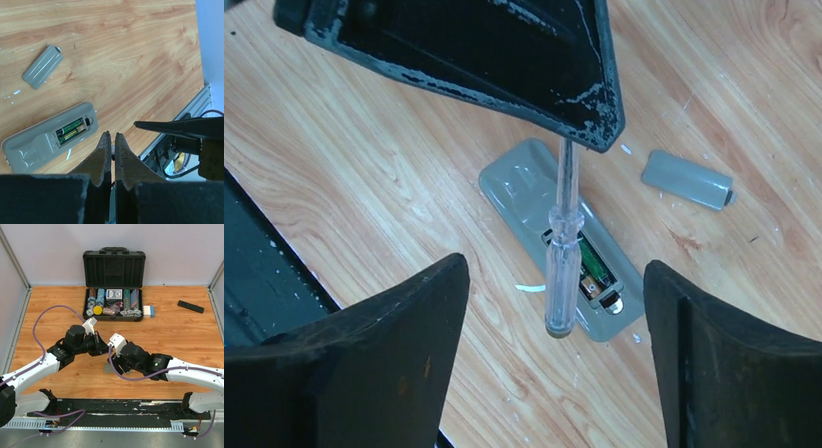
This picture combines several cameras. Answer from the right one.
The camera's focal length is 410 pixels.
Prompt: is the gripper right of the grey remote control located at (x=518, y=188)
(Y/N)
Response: Y

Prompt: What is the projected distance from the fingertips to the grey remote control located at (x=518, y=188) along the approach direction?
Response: It's 9.1 centimetres.

